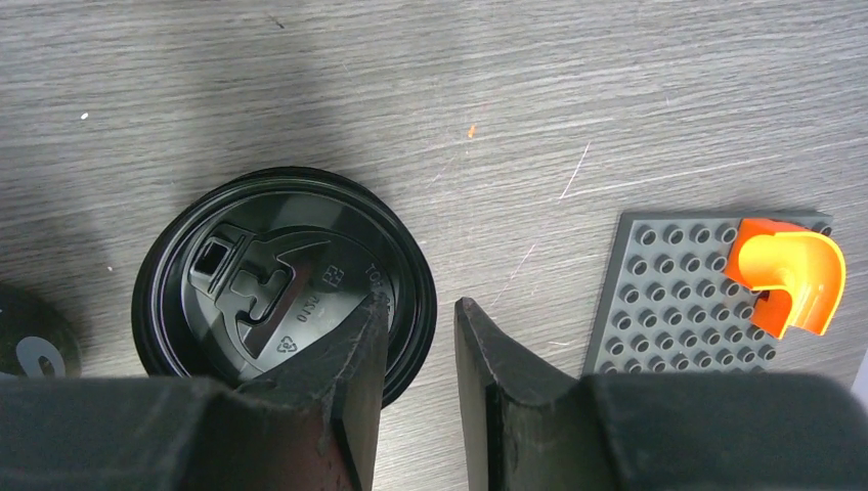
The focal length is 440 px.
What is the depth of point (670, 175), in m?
0.214
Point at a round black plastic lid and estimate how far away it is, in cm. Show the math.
Location: (269, 260)
Endpoints: (144, 260), (435, 298)
Size in the image = sqrt((435 - 144)^2 + (298 - 260)^2) = 293 px
Real size ≈ 9.2 cm
Distance = focal length * real size / size in the image = 440 * 9.2 / 293 = 13.8 cm
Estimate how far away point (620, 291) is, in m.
0.225
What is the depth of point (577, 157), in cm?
19.9
